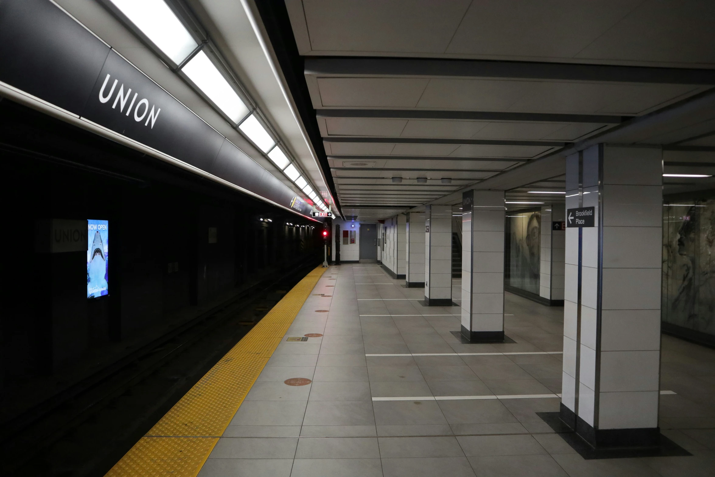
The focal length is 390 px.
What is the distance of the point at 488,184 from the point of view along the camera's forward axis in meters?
7.30

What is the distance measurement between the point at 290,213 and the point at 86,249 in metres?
14.9

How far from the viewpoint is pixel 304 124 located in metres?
3.72

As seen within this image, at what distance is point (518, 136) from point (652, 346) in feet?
8.30

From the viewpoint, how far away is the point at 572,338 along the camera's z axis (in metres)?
4.37

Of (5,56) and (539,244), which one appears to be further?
(539,244)

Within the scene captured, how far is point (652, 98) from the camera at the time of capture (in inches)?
112

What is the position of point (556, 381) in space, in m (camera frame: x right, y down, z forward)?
(2.87, 2.06, 5.63)

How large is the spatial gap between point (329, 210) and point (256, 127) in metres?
16.2

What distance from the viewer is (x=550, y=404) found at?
484 cm

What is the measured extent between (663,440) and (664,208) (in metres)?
6.86

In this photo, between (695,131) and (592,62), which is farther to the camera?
(695,131)

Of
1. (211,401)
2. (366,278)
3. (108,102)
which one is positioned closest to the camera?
(108,102)

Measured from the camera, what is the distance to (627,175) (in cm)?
398

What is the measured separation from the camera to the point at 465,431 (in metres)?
4.12

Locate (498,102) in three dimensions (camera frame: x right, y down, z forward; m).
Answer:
(1.10, -1.06, 3.04)

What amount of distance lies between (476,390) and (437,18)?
15.4 feet

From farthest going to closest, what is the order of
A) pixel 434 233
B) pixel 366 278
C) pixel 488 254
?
pixel 366 278
pixel 434 233
pixel 488 254

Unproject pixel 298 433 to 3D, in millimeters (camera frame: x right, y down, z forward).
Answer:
(-613, 2023, 4055)

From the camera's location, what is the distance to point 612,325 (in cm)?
394

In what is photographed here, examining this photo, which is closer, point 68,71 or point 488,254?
point 68,71

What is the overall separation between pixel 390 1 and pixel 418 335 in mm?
7158

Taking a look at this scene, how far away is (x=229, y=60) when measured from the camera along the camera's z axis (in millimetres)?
3451
